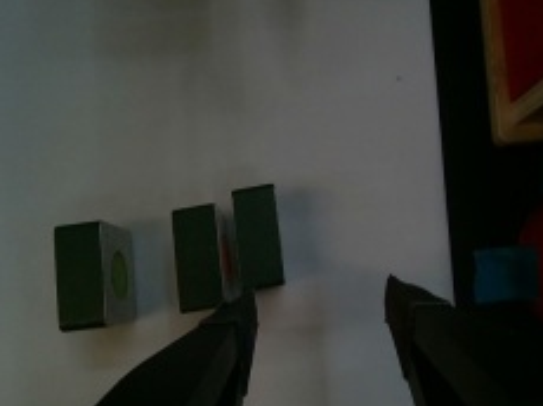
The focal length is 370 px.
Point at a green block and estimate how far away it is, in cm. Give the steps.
Pixel: (256, 211)
Endpoints: (236, 239), (278, 234)
Apparent size = sqrt((278 - 236)**2 + (239 - 234)**2) = 42 px
True size ~ 2.1 cm
Depth = focal length * true size / apparent size = 370 * 2.1 / 42 = 18.5 cm
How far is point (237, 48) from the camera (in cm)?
21.9
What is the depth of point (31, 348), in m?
0.203
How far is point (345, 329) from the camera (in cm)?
21.5
